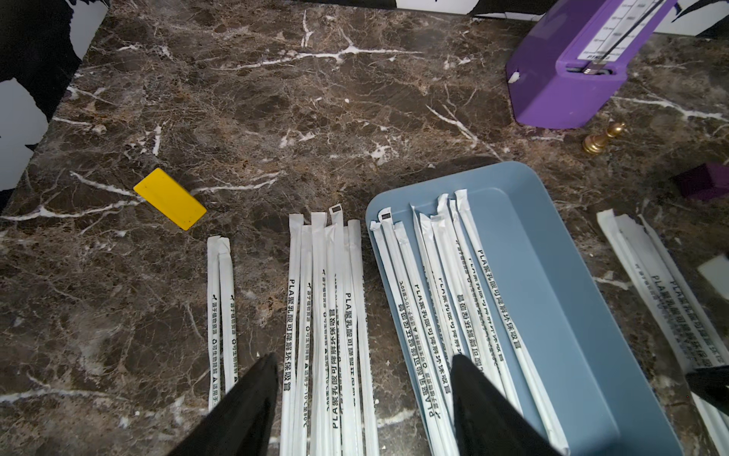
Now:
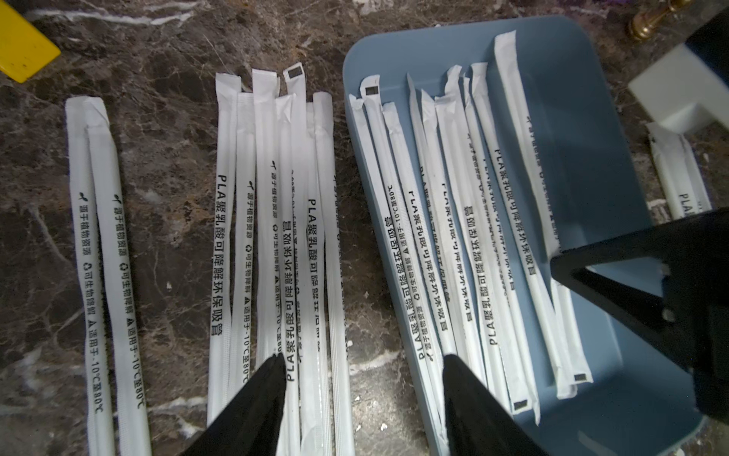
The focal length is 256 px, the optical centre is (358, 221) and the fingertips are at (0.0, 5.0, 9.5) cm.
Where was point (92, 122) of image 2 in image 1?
[221, 251]
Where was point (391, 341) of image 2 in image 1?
[408, 401]
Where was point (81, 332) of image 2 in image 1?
[207, 385]
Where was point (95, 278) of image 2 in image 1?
[218, 349]
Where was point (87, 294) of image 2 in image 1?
[213, 360]
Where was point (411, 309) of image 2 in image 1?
[421, 375]
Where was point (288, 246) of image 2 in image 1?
[333, 327]
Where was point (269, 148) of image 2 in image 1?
[321, 260]
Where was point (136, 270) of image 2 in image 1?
[239, 344]
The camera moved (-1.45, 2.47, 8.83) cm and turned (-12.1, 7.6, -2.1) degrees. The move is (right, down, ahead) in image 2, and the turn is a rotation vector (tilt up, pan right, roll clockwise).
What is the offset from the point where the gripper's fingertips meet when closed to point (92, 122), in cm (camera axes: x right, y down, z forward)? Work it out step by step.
Match in image 1: (221, 251)
Lens distortion: small
Without the rotation = (221, 251) rotated by (12.1, -7.6, 2.1) degrees = (174, 191)
Parallax in x = 174 − 92 = 82 px
Pixels from centre = 174 − 358 = -184 px
Depth = (focal length × move right − pixels from centre × move ahead) ÷ parallax = (256 × (-1.45) − (-184) × 8.83) ÷ 82 = (-371.2 − (-1624.72)) ÷ 82 = 1253.52 ÷ 82 = 15.3 cm
Right of the camera ≈ -16.0 cm
Down from the camera ≈ -5.5 cm
From the fingertips = (right, down, depth) − fingertips = (-16.0, -5.5, 15.3) − (0.0, 5.0, 9.5) = (-16.0, -10.5, 5.8) cm
Would closing now pinch that exact spot? no
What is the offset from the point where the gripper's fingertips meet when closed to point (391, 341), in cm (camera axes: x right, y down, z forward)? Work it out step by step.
Match in image 1: (408, 401)
Lens distortion: small, but non-square pixels can throw off triangulation
Estimated depth ≈ 17.2 cm
Right of the camera ≈ 2.2 cm
Down from the camera ≈ 7.5 cm
From the fingertips = (right, down, depth) − fingertips = (2.2, 7.5, 17.2) − (0.0, 5.0, 9.5) = (2.2, 2.5, 7.7) cm
Would closing now pinch that exact spot? no
